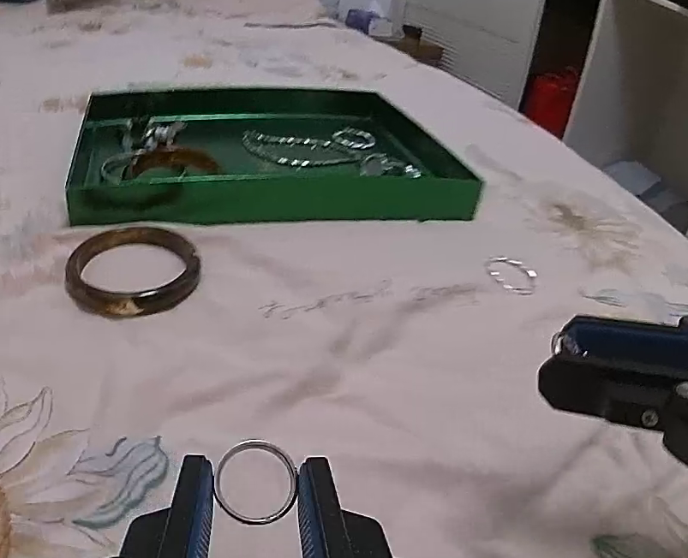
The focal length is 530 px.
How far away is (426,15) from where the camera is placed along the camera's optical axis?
1814 millimetres

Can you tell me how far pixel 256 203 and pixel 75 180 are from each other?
12.6 cm

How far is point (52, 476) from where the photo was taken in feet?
0.553

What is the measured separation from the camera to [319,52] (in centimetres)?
85.6

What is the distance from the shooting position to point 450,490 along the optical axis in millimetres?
206

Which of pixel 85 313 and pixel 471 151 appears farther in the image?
pixel 471 151

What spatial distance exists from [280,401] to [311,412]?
0.014 meters

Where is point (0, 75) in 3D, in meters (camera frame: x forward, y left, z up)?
(0.593, 0.467, 0.306)

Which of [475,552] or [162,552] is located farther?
[475,552]

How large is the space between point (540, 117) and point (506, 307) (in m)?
1.427

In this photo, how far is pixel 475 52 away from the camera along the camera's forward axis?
1.630m

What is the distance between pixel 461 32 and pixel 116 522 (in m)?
1.853

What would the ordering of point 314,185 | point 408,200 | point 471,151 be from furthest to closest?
1. point 471,151
2. point 408,200
3. point 314,185

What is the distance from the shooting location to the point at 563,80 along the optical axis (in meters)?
1.492

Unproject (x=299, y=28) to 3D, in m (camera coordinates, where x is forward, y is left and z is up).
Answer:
(1.062, 0.078, 0.549)

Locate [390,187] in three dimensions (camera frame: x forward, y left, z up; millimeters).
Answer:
(368, -33, 64)

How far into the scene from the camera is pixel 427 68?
898 millimetres

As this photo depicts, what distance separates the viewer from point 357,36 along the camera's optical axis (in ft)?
3.509

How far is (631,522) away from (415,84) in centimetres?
68.6

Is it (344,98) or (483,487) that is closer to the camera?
(483,487)

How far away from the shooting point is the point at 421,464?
21.5 centimetres

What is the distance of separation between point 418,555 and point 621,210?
1.487 feet

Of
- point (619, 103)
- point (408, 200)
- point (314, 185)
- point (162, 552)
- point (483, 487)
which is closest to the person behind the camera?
point (162, 552)
